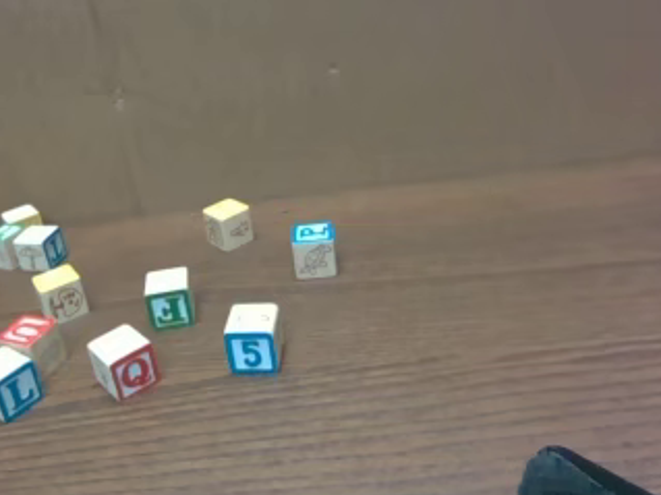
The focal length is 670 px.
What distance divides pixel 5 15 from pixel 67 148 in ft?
0.423

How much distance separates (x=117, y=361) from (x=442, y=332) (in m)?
0.196

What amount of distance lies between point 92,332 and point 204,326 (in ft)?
0.270

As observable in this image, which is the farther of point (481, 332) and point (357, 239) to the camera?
point (357, 239)

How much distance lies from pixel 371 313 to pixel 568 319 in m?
0.114

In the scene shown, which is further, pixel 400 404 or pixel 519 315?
pixel 519 315

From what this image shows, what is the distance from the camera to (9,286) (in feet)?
1.728

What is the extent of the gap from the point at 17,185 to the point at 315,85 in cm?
30.3

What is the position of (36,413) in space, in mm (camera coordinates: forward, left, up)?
(385, 178, -101)

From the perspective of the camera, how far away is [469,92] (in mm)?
595

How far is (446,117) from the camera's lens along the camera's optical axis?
604 millimetres

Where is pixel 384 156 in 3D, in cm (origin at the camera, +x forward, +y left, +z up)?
(61.9, -4.5, 8.2)

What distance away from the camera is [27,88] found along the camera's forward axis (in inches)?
22.44

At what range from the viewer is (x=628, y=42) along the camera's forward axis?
584 mm

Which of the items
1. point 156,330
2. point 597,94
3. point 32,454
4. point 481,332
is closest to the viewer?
point 32,454

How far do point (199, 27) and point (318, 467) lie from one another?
14.97 inches

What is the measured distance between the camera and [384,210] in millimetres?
587

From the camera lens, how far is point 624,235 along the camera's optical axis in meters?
0.515

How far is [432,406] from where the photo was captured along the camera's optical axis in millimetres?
371

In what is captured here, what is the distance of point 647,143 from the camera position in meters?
0.625

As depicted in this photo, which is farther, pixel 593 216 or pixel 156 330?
pixel 593 216

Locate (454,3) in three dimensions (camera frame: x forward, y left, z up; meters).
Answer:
(0.560, -0.096, 0.196)

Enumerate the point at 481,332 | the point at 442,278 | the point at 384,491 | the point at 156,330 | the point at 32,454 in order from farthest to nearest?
the point at 442,278
the point at 156,330
the point at 481,332
the point at 32,454
the point at 384,491
